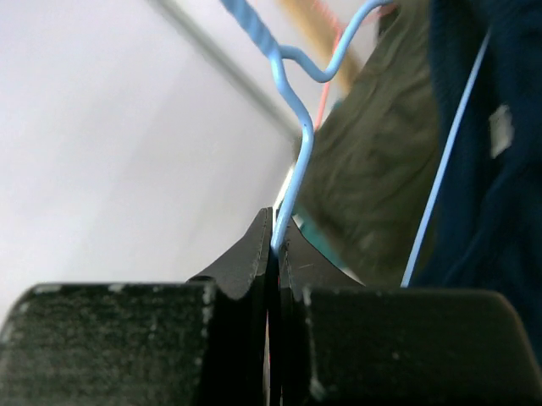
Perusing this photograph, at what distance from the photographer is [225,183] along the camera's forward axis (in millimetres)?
1005

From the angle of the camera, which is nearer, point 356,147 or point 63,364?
point 63,364

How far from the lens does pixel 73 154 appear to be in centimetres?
73.5

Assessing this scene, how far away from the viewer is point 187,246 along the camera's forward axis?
91.8cm

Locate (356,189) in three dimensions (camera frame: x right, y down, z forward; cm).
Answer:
(9.8, -0.1, 40.6)

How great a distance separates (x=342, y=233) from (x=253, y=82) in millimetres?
672

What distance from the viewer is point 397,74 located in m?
0.439

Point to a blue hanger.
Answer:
(290, 190)

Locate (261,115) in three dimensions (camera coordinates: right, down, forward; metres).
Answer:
(-0.047, -0.244, 1.093)

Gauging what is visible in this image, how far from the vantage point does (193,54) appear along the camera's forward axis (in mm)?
936

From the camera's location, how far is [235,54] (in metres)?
0.890

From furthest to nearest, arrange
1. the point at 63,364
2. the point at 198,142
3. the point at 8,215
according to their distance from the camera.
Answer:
the point at 198,142 > the point at 8,215 > the point at 63,364

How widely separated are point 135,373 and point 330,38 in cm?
45.9

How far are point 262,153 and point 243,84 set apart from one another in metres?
0.229

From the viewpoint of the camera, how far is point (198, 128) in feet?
3.102

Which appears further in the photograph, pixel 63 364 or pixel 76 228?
pixel 76 228

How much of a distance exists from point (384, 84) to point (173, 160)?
621 millimetres

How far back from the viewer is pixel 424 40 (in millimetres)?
442
